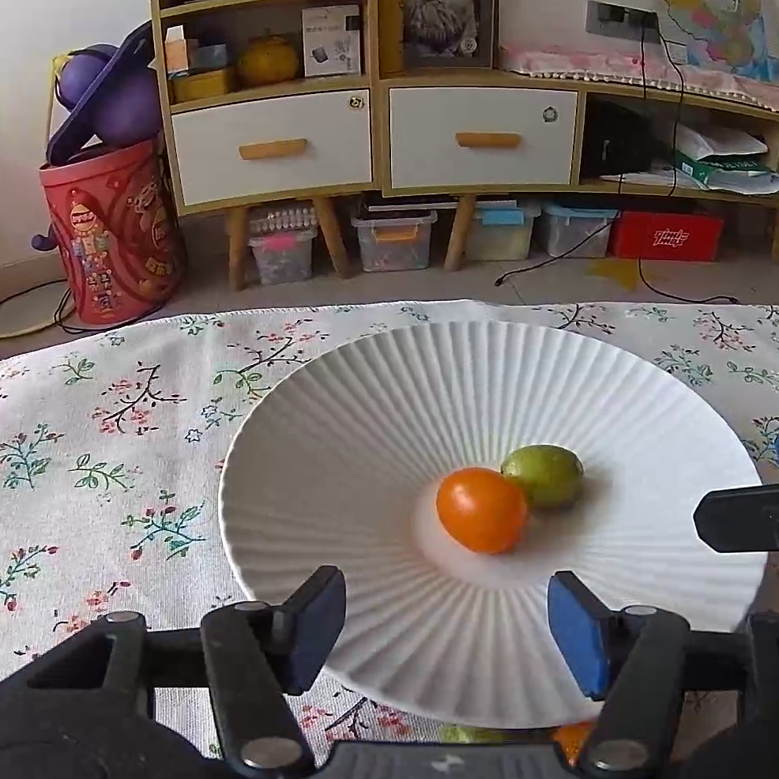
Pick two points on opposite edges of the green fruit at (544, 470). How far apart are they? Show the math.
Physical span ≈ 3.1 cm
Edges: (524, 446), (572, 505)
Apparent span = √((572 - 524)² + (505 - 446)²) = 76 px
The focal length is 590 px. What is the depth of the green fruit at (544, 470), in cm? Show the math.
Depth = focal length · physical span / apparent span = 590 · 3.1 / 76 = 24.1 cm
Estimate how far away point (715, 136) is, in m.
1.12
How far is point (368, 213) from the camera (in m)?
1.09
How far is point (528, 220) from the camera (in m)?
1.17
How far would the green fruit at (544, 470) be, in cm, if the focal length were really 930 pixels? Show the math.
Depth = focal length · physical span / apparent span = 930 · 3.1 / 76 = 37.9 cm
